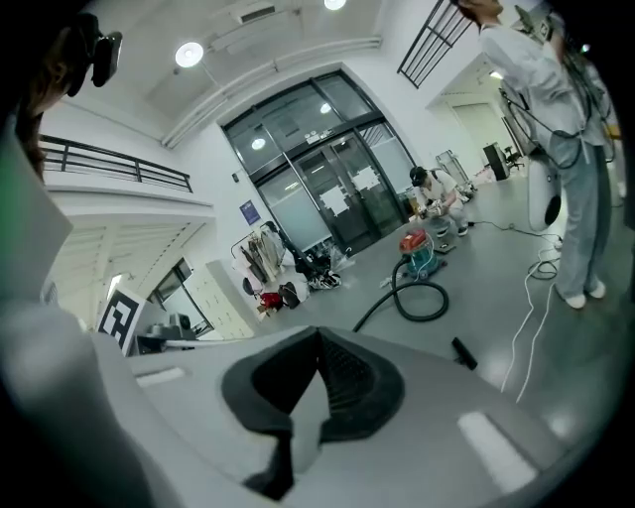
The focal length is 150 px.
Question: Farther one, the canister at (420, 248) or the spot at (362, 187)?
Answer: the spot at (362, 187)

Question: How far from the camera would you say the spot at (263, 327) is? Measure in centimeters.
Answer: about 246.4cm

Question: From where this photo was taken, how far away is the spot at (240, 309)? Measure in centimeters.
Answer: about 296.2cm

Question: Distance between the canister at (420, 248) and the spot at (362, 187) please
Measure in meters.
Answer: about 2.393m

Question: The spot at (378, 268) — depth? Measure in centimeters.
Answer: about 212.6cm

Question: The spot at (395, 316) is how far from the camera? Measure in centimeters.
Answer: about 114.9cm

